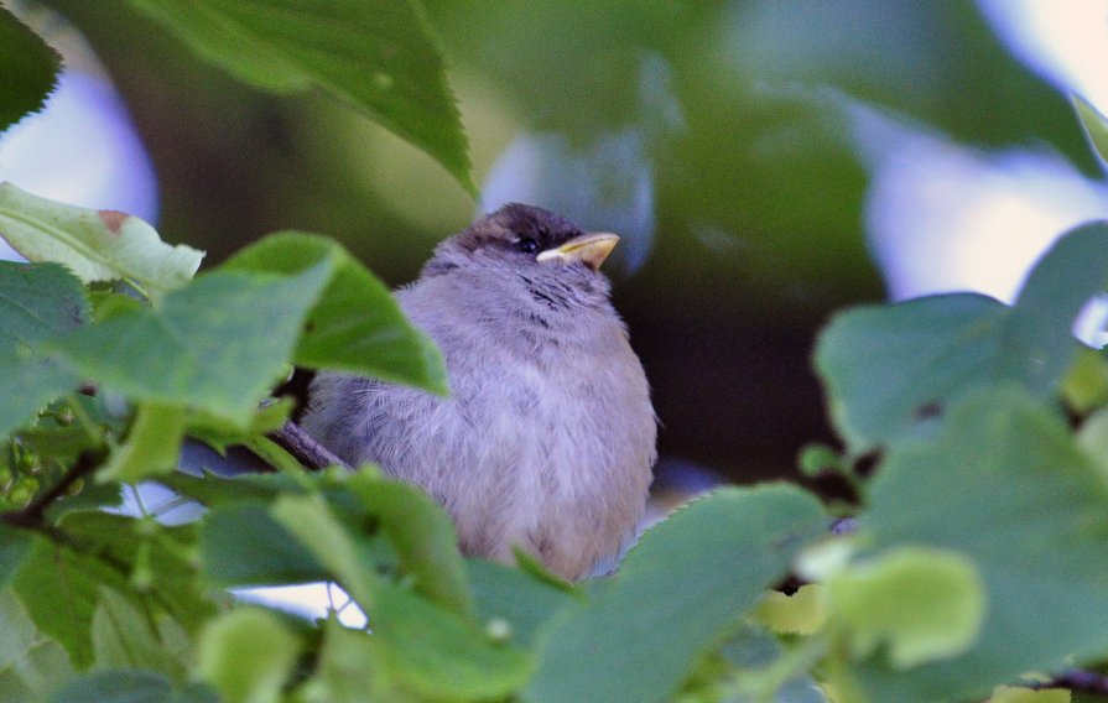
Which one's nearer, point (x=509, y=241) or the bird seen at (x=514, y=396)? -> the bird seen at (x=514, y=396)
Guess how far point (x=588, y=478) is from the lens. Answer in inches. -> 15.9 inches
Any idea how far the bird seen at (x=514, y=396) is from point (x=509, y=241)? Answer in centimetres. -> 8.4 centimetres
